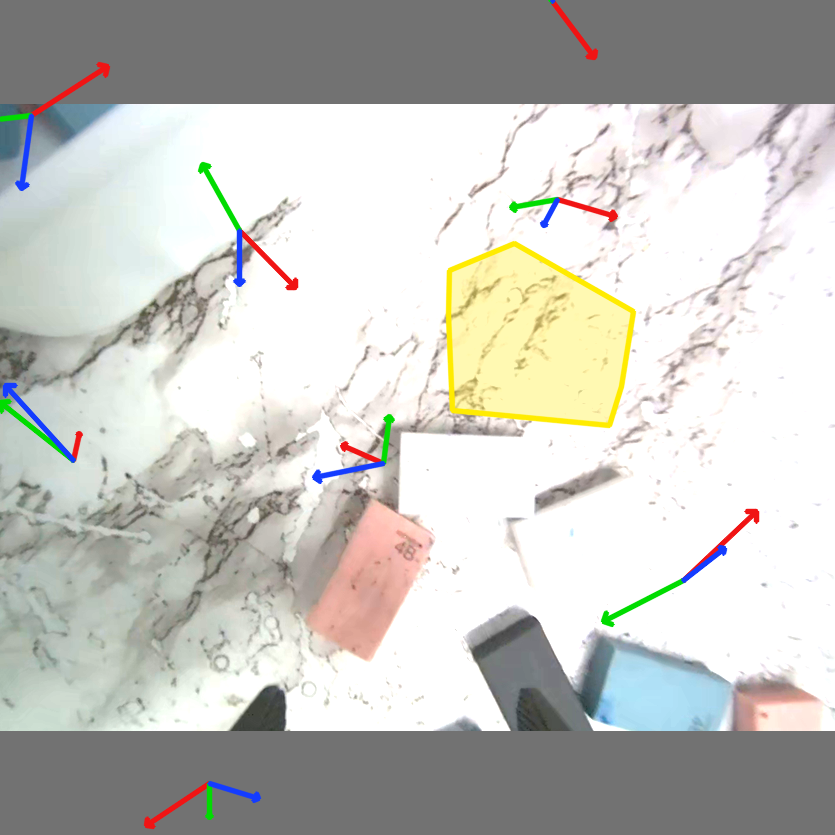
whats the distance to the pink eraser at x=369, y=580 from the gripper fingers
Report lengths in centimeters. 4.1 centimeters
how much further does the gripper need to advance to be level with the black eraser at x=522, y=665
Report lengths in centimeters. 3.2 centimeters
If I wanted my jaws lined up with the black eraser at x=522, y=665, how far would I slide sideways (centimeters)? 4.1 centimeters to the right
